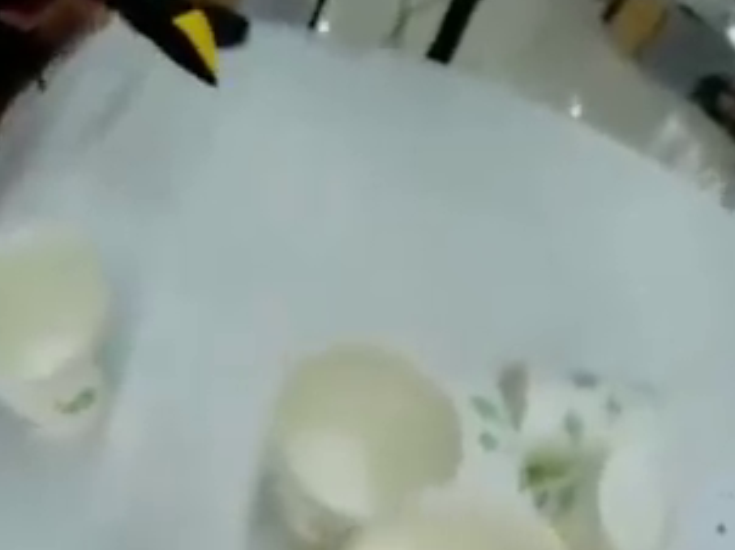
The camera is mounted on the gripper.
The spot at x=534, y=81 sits 279 cm from the camera.
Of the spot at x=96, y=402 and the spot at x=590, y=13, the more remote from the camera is the spot at x=590, y=13.
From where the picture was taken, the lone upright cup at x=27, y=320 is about 17 cm away.
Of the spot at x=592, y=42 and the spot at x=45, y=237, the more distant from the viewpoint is the spot at x=592, y=42.
